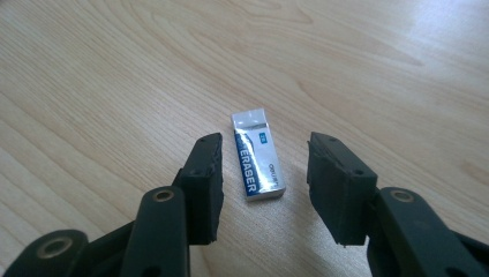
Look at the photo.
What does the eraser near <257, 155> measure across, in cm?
1.7 cm

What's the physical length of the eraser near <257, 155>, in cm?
4.3 cm

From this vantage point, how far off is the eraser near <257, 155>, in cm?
11.8 cm

